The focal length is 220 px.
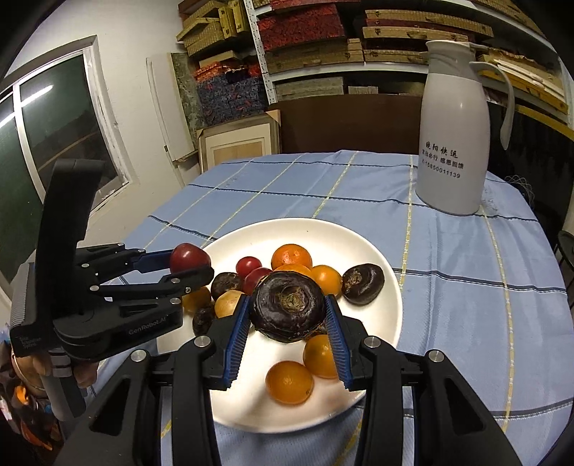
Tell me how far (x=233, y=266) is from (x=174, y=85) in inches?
60.67

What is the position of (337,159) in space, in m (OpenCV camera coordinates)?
(0.129, -0.223, 0.544)

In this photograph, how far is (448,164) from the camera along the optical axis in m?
0.262

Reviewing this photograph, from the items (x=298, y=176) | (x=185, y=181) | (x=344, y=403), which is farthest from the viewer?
(x=185, y=181)

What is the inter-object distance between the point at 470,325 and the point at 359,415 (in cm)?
14.7

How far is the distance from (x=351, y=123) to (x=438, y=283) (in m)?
1.020

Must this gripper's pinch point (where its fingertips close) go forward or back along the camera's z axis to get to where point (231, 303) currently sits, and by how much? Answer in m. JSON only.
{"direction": "forward", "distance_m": 0.065}

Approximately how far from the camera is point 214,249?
0.290m

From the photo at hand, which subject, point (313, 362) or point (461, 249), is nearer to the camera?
point (313, 362)

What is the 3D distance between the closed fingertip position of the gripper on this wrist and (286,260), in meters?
0.106

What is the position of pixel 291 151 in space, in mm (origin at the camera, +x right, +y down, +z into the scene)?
(13, -534, 1201)

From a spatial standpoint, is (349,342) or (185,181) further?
(185,181)

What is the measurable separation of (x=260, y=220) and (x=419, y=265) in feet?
0.878

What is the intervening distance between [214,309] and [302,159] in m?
0.500

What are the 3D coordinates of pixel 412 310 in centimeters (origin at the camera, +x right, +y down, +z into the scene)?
(13.0, 7.0, 20.0)

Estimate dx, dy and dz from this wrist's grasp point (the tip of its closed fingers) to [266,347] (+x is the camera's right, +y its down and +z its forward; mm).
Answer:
(-23, 64, 70)

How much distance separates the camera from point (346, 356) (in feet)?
0.233

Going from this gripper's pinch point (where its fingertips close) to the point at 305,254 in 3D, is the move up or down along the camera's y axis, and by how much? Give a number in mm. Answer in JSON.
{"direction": "up", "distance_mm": 26}

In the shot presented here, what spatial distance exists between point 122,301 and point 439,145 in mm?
412

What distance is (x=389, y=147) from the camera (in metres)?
0.959

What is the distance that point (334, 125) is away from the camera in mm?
1018

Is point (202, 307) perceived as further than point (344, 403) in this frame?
Yes

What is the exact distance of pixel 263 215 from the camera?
399mm

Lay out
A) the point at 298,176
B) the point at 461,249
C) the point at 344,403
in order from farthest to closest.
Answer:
1. the point at 298,176
2. the point at 461,249
3. the point at 344,403

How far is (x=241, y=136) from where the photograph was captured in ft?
4.005

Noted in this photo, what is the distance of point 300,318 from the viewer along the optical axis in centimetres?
10.8

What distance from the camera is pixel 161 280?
0.465 ft
